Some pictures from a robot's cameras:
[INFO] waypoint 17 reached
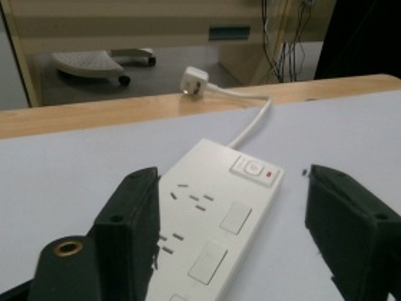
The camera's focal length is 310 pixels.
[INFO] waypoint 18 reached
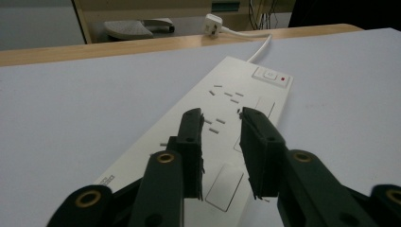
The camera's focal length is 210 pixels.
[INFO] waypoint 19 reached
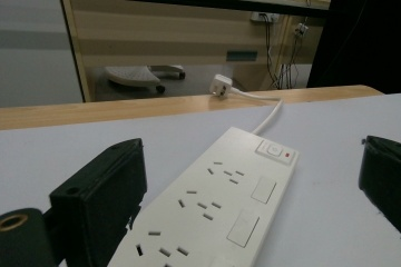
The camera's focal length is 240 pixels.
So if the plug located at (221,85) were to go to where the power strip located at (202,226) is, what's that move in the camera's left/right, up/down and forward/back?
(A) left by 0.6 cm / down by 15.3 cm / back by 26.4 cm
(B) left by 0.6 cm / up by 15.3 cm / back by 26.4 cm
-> (A)
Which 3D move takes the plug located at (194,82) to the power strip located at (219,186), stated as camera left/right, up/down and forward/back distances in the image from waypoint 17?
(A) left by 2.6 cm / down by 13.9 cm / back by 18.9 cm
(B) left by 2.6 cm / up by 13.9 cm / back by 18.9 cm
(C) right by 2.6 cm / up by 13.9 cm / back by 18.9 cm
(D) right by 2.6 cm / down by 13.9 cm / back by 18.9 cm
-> (D)
